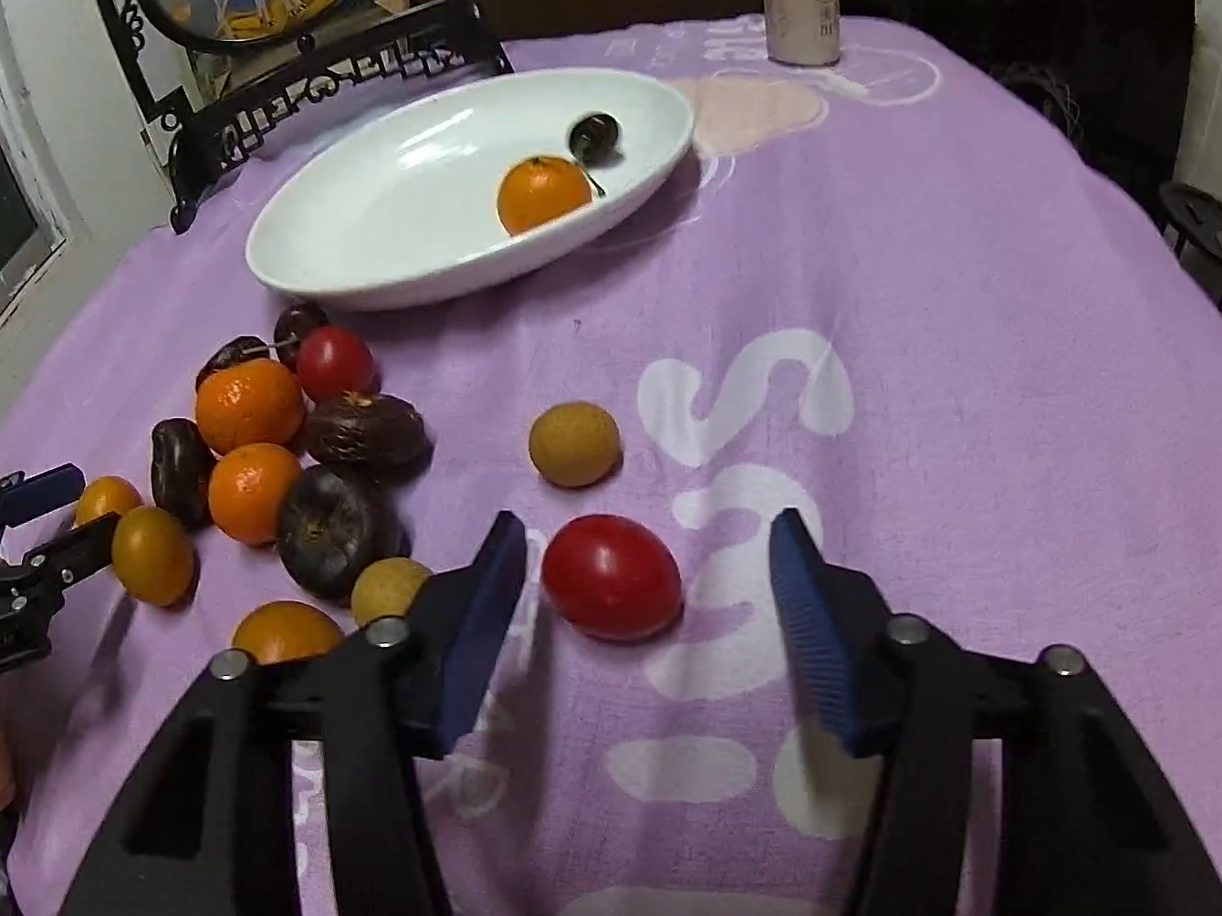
estimated width of the red tomato seen at (613, 577) = 3.2 cm.
depth reading for the red tomato seen at (613, 577) = 11.6 cm.
